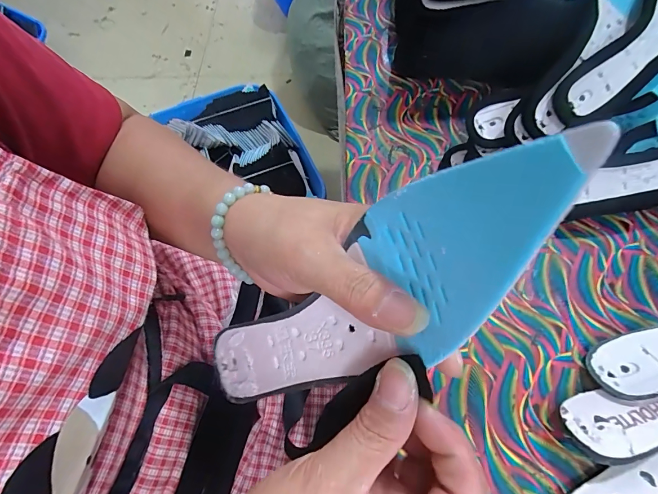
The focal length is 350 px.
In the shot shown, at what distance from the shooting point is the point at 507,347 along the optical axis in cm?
29.1

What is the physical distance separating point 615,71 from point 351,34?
30.8cm

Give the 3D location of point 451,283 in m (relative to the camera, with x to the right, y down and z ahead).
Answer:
(0.046, 0.014, 0.133)

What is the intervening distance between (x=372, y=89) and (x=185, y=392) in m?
0.384

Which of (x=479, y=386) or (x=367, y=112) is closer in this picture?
(x=479, y=386)

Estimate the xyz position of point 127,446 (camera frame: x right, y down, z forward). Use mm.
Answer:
(-148, 146, 260)

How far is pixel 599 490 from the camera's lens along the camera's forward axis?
23.9 centimetres

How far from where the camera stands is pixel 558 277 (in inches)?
12.47

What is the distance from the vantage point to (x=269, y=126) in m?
1.099

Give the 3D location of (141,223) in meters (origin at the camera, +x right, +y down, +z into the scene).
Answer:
(-0.137, -0.017, 0.257)

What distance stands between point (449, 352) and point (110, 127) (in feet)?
0.983

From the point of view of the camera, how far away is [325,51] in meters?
1.114

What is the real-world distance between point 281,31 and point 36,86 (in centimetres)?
166.9

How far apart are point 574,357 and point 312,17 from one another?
121.0 centimetres

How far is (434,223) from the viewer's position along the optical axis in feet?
0.443

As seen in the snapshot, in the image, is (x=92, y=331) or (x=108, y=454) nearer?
(x=92, y=331)

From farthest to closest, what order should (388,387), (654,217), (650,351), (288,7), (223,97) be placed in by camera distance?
(288,7) > (223,97) > (654,217) > (650,351) > (388,387)

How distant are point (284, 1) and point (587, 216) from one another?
1759mm

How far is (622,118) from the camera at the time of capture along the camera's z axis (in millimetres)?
357

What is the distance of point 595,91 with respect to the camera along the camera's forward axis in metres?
0.298

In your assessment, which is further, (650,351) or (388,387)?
(650,351)

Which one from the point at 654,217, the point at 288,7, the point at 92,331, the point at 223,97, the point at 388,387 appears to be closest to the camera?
the point at 388,387

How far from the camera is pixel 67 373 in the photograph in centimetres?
17.6
